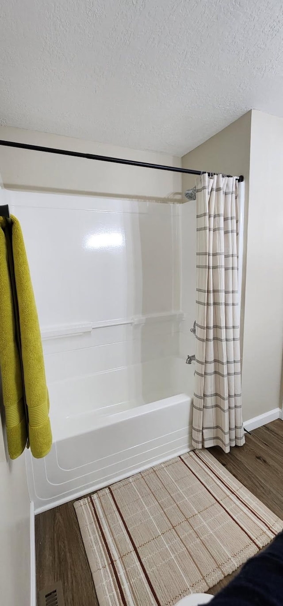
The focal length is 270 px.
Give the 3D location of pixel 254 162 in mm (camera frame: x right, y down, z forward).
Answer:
(760, -948, 1796)

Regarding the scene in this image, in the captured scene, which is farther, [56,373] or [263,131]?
[56,373]

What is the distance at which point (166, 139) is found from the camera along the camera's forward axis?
216 cm

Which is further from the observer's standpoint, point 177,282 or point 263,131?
point 177,282

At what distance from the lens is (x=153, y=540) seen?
1352mm

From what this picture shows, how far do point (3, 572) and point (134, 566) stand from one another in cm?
86

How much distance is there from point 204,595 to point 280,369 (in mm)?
1651

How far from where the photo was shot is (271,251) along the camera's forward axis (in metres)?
2.00

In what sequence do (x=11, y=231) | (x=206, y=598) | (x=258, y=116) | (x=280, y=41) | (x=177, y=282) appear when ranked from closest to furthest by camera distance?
(x=11, y=231)
(x=206, y=598)
(x=280, y=41)
(x=258, y=116)
(x=177, y=282)

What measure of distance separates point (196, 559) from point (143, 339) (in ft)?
5.08

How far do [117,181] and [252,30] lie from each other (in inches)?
52.3

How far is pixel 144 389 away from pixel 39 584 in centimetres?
150

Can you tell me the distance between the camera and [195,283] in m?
2.39

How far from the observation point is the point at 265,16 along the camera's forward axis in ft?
3.62

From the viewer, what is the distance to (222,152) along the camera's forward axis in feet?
6.65

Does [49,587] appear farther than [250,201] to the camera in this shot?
No

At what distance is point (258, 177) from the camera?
1.83 metres

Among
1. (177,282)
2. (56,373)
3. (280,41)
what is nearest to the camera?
(280,41)

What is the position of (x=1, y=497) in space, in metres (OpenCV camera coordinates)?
(-0.39, 0.54, 0.73)

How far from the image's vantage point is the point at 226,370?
1.81 meters

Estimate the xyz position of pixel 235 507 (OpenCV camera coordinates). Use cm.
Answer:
(54, 117, 152)

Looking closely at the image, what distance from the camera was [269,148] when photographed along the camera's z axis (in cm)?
184

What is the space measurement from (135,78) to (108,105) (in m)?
0.29
